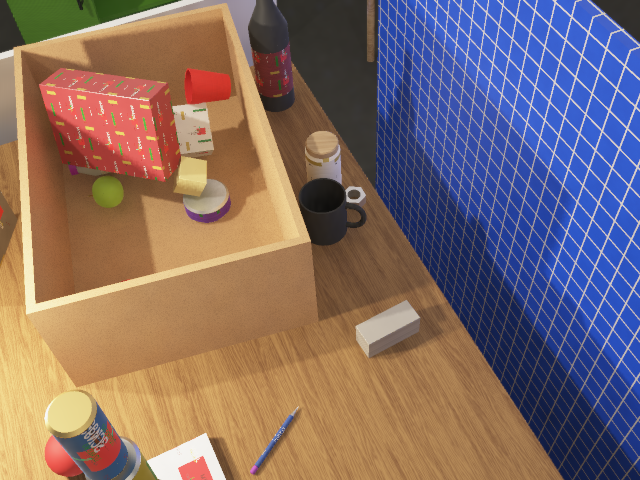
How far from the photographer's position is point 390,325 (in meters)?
1.168

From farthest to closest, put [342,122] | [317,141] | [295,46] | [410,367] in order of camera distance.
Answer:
[295,46] → [342,122] → [317,141] → [410,367]

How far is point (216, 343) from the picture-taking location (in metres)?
1.193

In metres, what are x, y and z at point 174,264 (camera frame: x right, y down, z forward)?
(-0.257, 0.043, 1.312)

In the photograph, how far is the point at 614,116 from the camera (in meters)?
1.035

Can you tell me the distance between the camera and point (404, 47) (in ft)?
5.317

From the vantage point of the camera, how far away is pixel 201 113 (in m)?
1.392

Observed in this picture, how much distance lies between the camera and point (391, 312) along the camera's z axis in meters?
1.182

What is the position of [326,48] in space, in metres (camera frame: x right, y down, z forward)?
(0.024, -0.712, 2.761)

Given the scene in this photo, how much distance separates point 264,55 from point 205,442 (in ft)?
2.417

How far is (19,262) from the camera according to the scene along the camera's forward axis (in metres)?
1.335

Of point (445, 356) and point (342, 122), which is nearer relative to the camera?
point (445, 356)

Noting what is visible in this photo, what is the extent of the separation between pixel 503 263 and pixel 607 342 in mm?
320

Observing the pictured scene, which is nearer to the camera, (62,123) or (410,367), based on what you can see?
(410,367)

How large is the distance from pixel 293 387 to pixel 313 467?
0.132 metres

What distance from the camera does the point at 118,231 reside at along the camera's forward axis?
1364 millimetres

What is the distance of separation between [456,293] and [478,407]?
74.3cm

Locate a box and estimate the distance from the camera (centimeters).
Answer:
[112, 123], 125.7 centimeters

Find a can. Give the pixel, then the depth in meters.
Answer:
(208, 203), 1.349 meters
